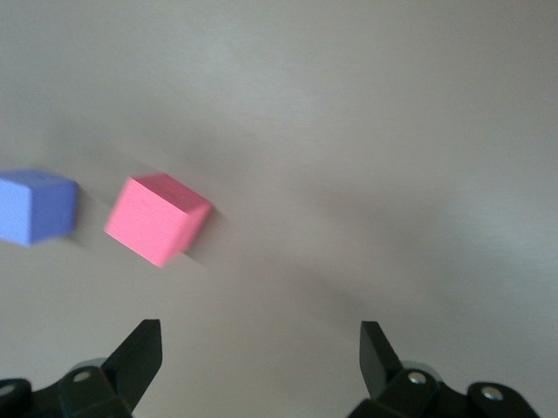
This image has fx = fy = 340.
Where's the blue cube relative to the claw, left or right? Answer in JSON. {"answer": "left"}
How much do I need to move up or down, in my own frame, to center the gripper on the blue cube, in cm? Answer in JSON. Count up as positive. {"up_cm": 5.5}
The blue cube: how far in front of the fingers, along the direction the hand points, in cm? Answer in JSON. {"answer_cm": 16.9}
